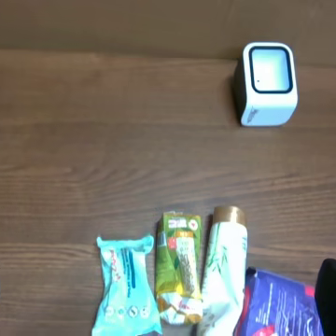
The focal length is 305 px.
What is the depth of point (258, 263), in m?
0.434
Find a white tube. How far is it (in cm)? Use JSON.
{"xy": [222, 266], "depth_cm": 38.7}
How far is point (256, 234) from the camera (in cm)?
45.3
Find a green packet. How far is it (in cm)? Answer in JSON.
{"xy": [177, 266], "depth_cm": 38.2}
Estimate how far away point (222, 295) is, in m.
0.372
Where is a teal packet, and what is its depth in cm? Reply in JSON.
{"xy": [127, 298], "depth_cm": 37.4}
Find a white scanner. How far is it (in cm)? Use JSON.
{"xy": [268, 83], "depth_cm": 49.8}
